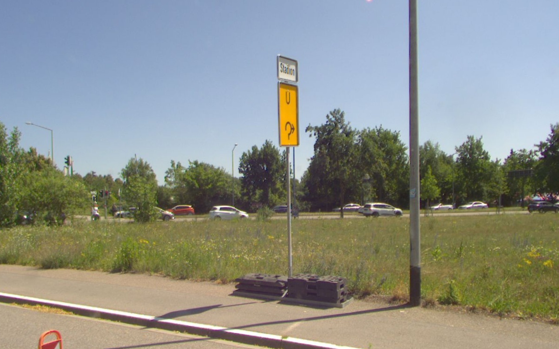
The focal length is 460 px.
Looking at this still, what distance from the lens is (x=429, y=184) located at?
4917cm

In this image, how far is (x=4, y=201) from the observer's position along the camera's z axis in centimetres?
2401

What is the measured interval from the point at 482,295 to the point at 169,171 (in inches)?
2623

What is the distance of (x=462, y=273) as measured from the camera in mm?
8036

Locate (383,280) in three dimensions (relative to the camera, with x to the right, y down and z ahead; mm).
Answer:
(1767, 1728, 7760)

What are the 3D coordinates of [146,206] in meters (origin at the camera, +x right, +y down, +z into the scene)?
(-9.59, 2.19, 32.42)

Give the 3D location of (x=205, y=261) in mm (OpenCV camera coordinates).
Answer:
(-1486, 1668, 9017)

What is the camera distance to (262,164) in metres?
68.7

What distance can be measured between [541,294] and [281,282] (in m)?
3.87

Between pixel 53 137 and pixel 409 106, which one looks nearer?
pixel 409 106

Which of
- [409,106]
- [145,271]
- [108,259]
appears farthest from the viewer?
[108,259]

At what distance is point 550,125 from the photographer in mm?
57162

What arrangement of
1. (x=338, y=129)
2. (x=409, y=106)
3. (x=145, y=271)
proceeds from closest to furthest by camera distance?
(x=409, y=106)
(x=145, y=271)
(x=338, y=129)

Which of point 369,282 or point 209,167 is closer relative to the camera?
point 369,282

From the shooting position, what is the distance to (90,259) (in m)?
10.4

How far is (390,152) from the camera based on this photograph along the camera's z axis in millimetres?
73289

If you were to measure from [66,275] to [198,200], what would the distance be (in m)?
64.2

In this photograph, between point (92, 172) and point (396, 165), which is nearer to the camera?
point (92, 172)

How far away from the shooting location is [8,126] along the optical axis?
23705mm

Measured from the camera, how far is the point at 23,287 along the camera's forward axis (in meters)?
8.16

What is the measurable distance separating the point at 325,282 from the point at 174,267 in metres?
3.85

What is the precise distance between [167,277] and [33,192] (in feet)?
65.6

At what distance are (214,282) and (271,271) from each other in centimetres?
107
